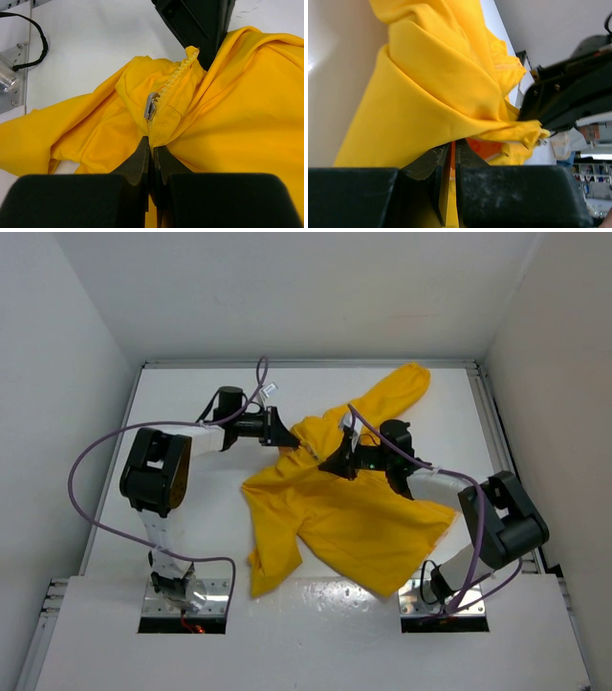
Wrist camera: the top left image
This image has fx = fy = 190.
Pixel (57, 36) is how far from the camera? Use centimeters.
~46.1 centimeters

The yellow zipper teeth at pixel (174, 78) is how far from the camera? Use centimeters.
~13.3 centimeters

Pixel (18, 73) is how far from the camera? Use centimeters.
~41.4 centimeters

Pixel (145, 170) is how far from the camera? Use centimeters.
~8.6 centimeters

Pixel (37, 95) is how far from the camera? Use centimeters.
~38.3 centimeters

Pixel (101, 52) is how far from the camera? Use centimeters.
~40.0 centimeters

